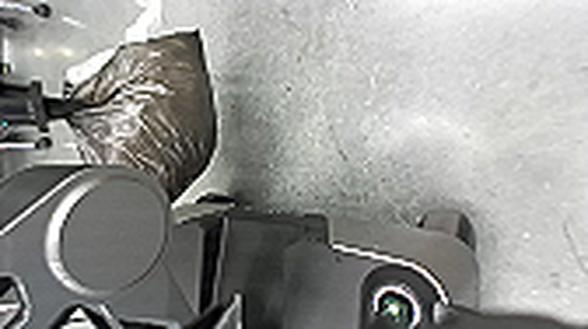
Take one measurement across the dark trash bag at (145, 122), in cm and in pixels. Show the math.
Physical span ≈ 24.3 cm
Opposite edges: (78, 137), (211, 108)
Apparent span = √((211 - 78)² + (137 - 108)²) = 136 px
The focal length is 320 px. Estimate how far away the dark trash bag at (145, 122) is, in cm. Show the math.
Depth = focal length · physical span / apparent span = 320 · 24.3 / 136 = 57.2 cm
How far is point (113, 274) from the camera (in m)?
0.29
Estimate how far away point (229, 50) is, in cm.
89.2
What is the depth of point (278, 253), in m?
0.55
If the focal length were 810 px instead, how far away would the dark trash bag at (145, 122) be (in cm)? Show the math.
Depth = focal length · physical span / apparent span = 810 · 24.3 / 136 = 144.7 cm
